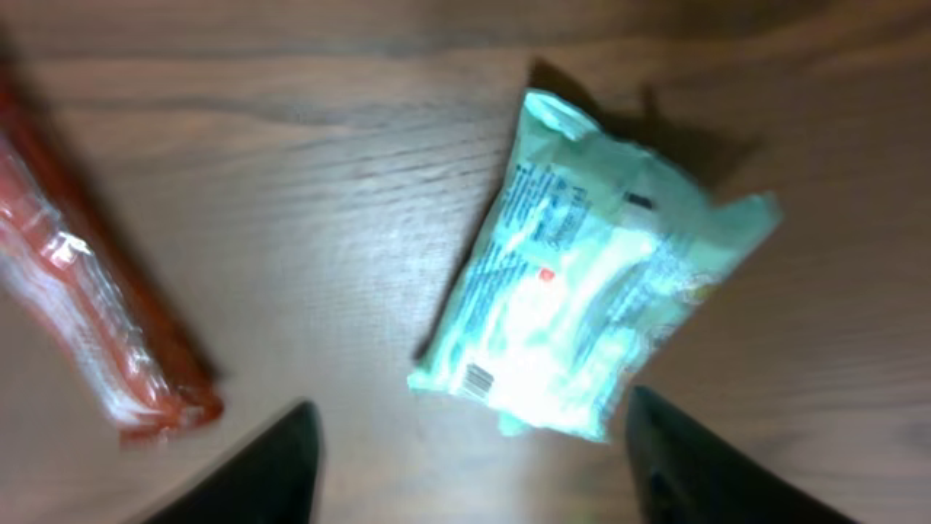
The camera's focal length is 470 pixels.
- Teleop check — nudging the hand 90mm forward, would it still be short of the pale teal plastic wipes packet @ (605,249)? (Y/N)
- N
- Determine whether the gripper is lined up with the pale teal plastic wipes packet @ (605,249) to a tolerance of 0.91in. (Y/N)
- N
